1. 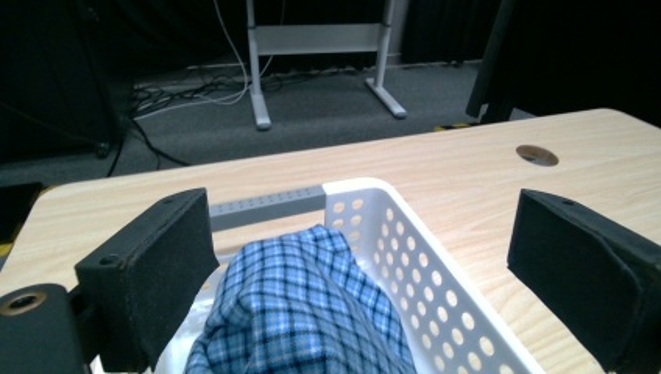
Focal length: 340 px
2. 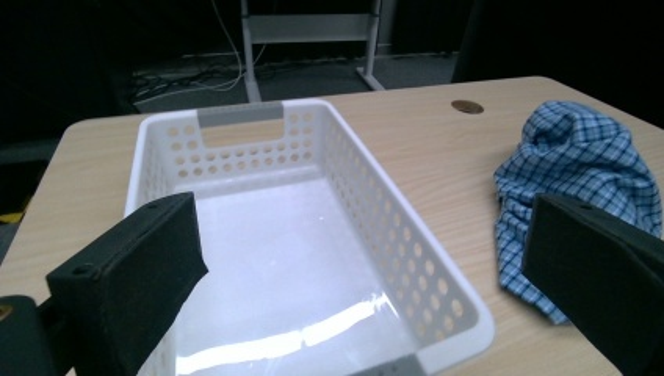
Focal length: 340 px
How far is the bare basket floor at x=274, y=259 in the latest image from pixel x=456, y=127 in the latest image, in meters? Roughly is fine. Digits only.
0.33
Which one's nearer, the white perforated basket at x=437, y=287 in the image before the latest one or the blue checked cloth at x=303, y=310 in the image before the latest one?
blue checked cloth
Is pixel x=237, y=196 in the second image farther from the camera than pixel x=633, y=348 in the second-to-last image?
yep
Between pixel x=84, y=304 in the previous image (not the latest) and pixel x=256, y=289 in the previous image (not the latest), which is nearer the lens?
pixel x=84, y=304 in the previous image (not the latest)
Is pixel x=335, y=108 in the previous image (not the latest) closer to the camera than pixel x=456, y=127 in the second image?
nope
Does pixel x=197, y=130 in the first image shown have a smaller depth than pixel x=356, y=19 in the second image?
yep
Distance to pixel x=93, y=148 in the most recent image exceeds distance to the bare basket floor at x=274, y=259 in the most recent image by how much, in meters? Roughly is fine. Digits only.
0.11
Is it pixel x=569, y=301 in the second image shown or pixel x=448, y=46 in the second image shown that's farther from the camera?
pixel x=448, y=46 in the second image shown
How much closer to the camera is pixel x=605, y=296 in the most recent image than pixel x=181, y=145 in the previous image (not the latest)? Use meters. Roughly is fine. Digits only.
1.51
